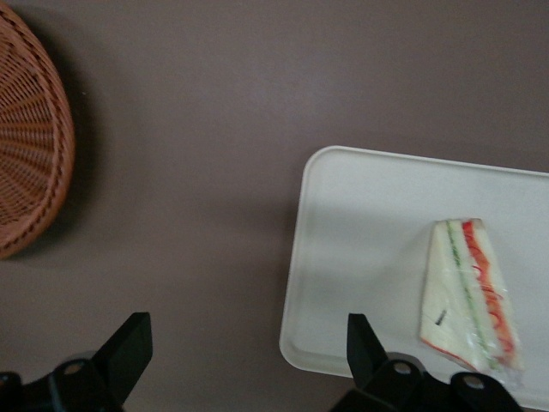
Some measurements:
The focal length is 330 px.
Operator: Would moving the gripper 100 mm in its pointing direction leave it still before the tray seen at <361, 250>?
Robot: Yes.
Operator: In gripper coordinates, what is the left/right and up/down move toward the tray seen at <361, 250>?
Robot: 108 mm to the right and 26 mm down.
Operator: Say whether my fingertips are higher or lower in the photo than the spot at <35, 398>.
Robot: Higher.
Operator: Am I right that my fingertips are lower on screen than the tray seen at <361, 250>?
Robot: Yes.
